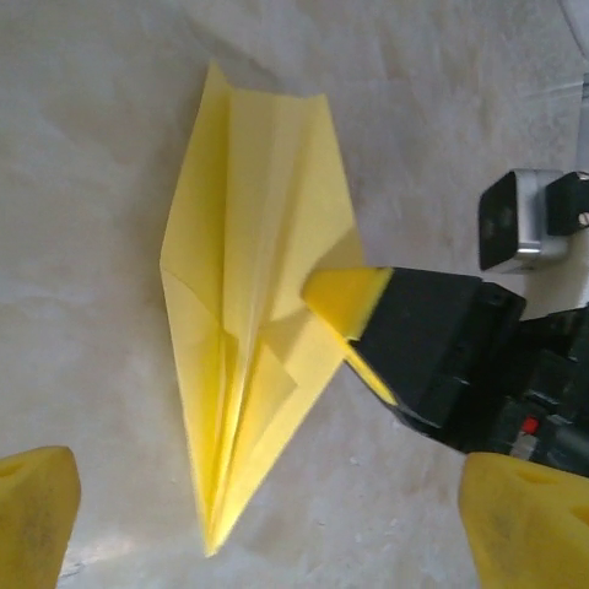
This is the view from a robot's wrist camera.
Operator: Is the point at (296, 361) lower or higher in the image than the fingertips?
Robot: higher
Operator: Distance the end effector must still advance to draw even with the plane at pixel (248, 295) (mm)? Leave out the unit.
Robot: 110
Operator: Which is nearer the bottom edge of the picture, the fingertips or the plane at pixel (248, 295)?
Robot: the fingertips
